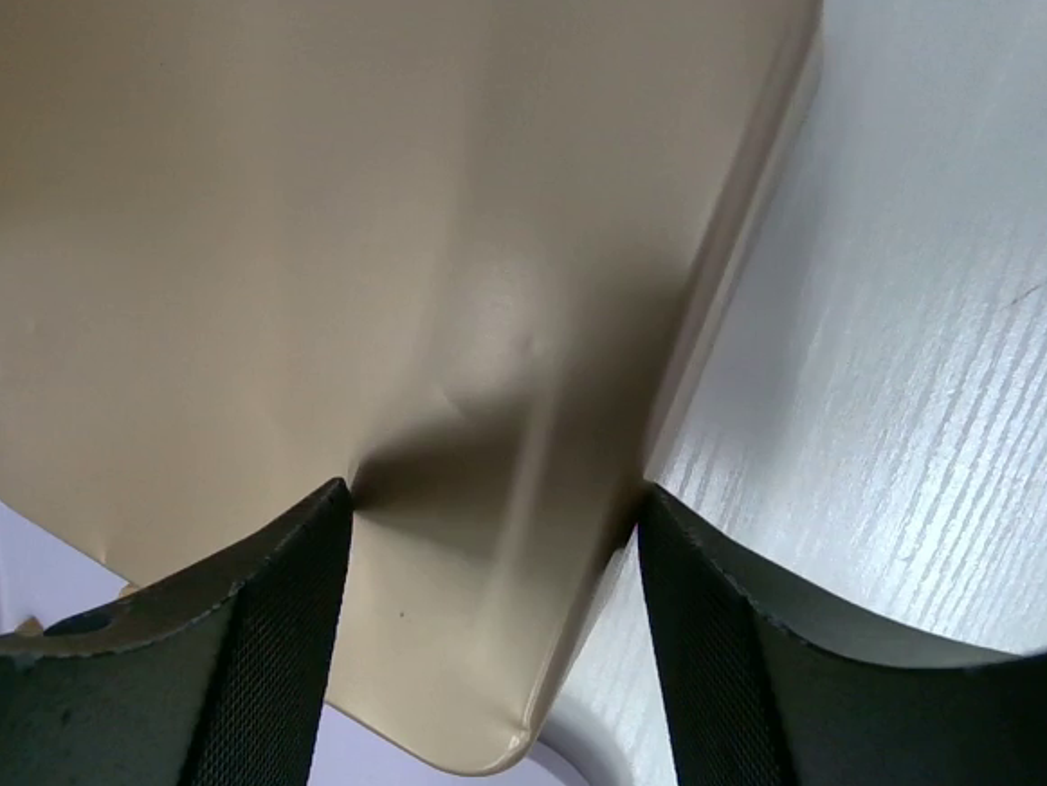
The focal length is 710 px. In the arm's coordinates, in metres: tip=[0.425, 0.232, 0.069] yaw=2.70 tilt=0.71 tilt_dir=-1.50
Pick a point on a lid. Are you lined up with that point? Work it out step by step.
Lid: pixel (291, 237)
Where the gripper would land if it went straight down: (493, 500)
Offset right in the picture ~ -0.037 m
Offset up in the picture ~ 0.054 m
Picture right, in the arm's axes = (cos(yaw), sin(yaw)) = (cos(2.70), sin(2.70)) = (-0.904, 0.427)
Picture up, in the arm's axes = (-sin(yaw), cos(yaw)) = (-0.427, -0.904)
Move = offset right * picture right + offset up * picture up = -0.037 * (-0.904, 0.427) + 0.054 * (-0.427, -0.904) = (0.010, -0.065) m
Goal = tip + move = (0.425, 0.232) + (0.010, -0.065) = (0.435, 0.167) m
Length of the move = sqrt(0.010**2 + (-0.065)**2) = 0.066 m
Lined up (within 0.02 m)? 0.066 >= 0.02, so no
